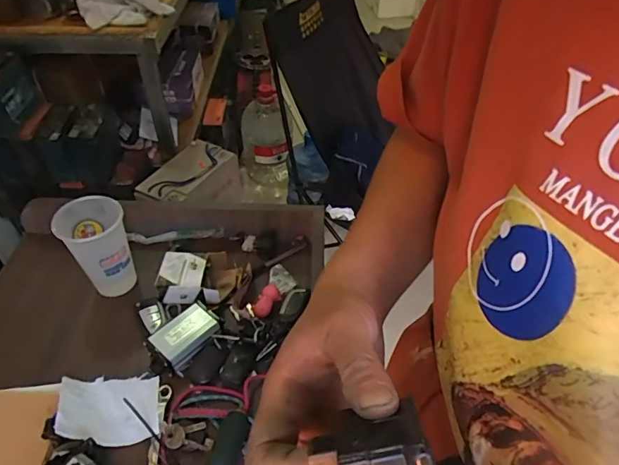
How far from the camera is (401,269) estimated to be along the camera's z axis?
33.2 cm

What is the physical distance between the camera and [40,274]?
0.66 metres

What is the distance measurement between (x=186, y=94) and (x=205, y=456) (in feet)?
4.96

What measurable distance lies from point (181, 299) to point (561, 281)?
0.56 metres

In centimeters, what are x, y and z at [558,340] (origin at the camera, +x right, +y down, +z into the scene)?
(10.1, 4.4, 18.0)

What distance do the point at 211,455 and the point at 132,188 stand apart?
109.6 centimetres

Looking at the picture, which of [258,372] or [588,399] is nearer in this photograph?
[588,399]

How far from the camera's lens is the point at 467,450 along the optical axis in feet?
0.77

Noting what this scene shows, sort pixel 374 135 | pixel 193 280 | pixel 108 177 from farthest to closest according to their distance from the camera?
pixel 374 135, pixel 108 177, pixel 193 280

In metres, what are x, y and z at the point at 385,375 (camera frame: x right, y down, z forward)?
(0.034, 0.065, 0.202)

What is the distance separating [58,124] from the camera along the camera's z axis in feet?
4.27

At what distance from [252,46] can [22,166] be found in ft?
4.91

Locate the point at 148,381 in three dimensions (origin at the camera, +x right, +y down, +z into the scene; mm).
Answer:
(-203, 187, 566)

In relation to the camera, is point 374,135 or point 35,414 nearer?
point 35,414

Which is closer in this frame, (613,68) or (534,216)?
(613,68)

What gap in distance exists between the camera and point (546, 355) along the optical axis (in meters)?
0.18

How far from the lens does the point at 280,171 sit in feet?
6.93

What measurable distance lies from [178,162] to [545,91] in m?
1.41

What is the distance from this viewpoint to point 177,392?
558 millimetres

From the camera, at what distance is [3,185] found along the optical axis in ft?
4.47

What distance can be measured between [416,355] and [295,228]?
1.362 ft

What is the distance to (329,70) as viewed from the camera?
151.1 cm

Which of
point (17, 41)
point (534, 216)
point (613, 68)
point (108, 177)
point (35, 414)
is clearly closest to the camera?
point (613, 68)
